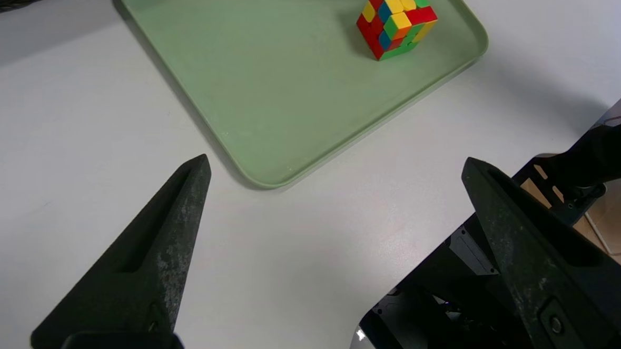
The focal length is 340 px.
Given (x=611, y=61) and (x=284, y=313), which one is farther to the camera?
(x=611, y=61)

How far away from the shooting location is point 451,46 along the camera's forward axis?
440 mm

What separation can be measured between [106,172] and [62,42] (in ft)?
0.440

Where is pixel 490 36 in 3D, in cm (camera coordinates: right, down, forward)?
(24.9, -19.1, 46.7)

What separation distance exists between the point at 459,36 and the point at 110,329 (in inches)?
19.60

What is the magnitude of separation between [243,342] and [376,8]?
355mm

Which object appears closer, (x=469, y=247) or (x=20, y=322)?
(x=20, y=322)

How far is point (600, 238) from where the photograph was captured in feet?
4.826

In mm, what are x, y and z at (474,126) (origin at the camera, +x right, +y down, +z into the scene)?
(201, -59, 414)

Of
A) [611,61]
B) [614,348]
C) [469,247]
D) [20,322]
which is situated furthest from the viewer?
[611,61]

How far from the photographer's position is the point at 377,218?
34.5 centimetres

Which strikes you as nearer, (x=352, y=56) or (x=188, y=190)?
(x=188, y=190)

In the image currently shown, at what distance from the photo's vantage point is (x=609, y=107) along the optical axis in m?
0.493

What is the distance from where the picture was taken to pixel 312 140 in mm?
348

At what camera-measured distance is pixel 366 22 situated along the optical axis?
0.387 metres

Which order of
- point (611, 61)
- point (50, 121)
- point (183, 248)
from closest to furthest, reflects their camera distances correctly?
1. point (183, 248)
2. point (50, 121)
3. point (611, 61)

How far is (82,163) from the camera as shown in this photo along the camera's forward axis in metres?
0.287

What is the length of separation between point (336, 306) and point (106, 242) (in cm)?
20.4

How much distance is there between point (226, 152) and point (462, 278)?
341 millimetres

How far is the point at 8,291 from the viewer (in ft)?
0.816

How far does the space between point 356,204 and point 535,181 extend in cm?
39.6

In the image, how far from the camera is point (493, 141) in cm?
41.4

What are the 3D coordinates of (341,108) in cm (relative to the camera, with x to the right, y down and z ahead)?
(3.4, -7.1, 36.8)
